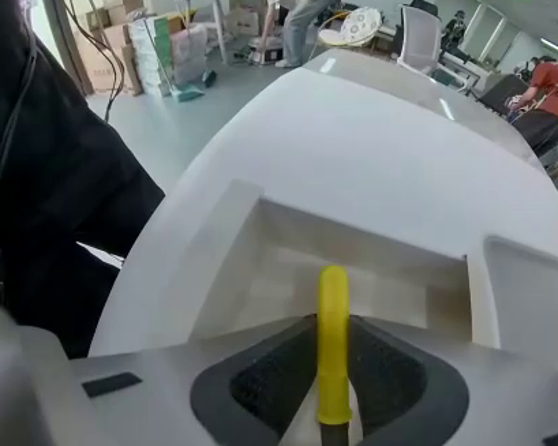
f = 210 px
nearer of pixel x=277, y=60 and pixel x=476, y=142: pixel x=476, y=142
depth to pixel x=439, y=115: 29.1 centimetres
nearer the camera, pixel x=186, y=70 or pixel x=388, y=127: pixel x=388, y=127
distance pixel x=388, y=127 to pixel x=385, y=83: 18.3 centimetres
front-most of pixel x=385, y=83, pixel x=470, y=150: pixel x=470, y=150
